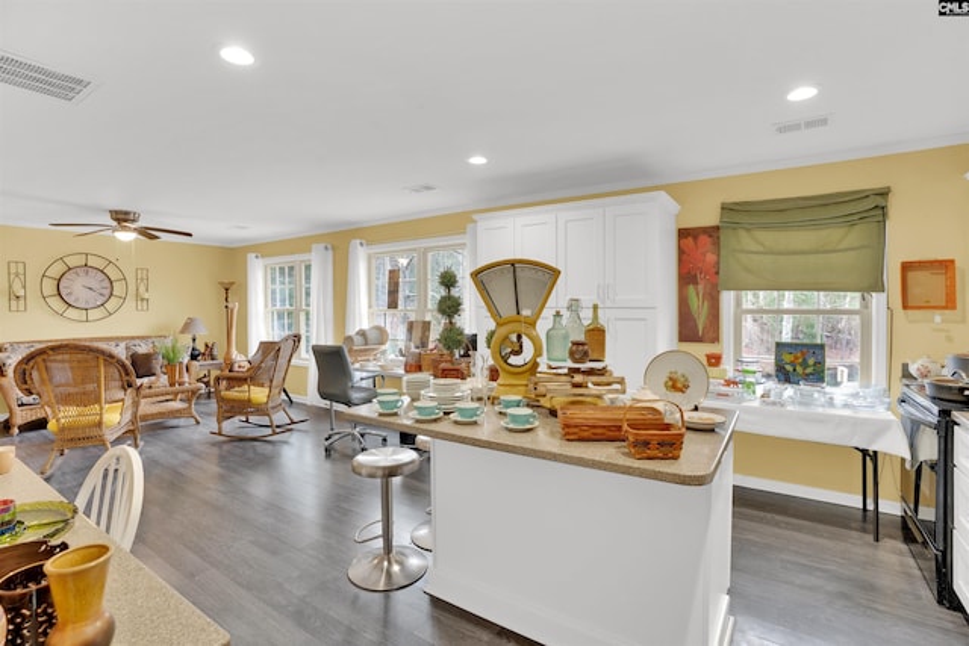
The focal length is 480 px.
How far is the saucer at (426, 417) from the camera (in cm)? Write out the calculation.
Endpoints: (409, 415), (443, 415)
True size ~ 14.0 cm
Size in pixels = 443 - 409 = 34 px
Distance = focal length * true size / size in pixels = 480 * 14.0 / 34 = 197.6 cm
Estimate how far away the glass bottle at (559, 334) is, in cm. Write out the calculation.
Endpoints: (558, 310), (556, 364)
True size ~ 23.7 cm
Size in pixels = sqrt((558 - 556)**2 + (364 - 310)**2) = 54 px
Distance = focal length * true size / size in pixels = 480 * 23.7 / 54 = 210.7 cm
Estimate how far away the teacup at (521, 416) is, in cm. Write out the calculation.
Endpoints: (505, 416), (537, 416)
True size ~ 11.8 cm
Size in pixels = 537 - 505 = 32 px
Distance = focal length * true size / size in pixels = 480 * 11.8 / 32 = 177.0 cm
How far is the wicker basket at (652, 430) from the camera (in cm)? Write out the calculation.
Endpoints: (623, 430), (685, 430)
True size ~ 18.9 cm
Size in pixels = 685 - 623 = 62 px
Distance = focal length * true size / size in pixels = 480 * 18.9 / 62 = 146.3 cm
